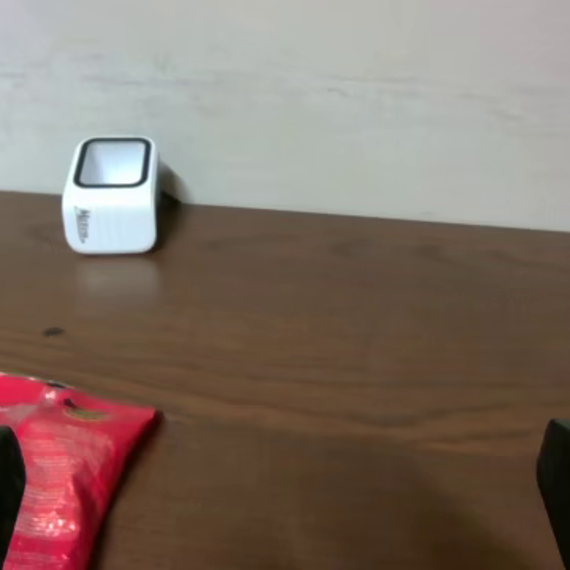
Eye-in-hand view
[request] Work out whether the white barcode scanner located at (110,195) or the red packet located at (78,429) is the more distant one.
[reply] white barcode scanner
